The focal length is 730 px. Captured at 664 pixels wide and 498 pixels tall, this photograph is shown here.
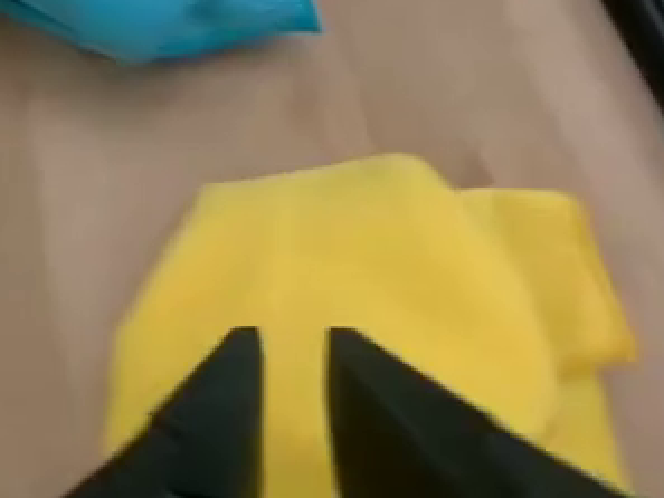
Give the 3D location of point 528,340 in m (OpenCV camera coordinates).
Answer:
(0.059, 0.028, 0.236)

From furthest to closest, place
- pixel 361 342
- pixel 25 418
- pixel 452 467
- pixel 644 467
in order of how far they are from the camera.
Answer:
1. pixel 644 467
2. pixel 25 418
3. pixel 361 342
4. pixel 452 467

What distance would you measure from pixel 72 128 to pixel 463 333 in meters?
0.156

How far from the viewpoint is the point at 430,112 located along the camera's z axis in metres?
0.324

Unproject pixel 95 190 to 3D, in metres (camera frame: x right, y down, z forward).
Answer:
(-0.086, -0.021, 0.254)

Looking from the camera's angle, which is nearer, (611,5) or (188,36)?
(188,36)

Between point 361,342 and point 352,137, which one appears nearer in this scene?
point 361,342

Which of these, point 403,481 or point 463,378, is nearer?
point 403,481

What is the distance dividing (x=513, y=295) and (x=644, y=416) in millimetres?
96

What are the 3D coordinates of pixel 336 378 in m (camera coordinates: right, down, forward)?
(0.000, 0.017, 0.097)

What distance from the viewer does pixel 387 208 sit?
0.247 m

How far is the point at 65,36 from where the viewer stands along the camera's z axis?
265mm

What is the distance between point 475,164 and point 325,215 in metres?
0.103

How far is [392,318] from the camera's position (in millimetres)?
226

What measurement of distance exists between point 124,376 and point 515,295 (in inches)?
4.92

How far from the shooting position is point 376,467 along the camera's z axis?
8.2 centimetres

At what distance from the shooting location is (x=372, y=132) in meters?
0.309

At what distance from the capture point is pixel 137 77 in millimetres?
279

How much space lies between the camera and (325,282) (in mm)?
229

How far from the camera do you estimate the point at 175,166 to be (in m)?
0.269

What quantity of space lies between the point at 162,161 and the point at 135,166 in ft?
0.034

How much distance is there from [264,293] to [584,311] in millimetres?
129

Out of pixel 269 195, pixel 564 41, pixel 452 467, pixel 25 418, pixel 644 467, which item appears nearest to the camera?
pixel 452 467
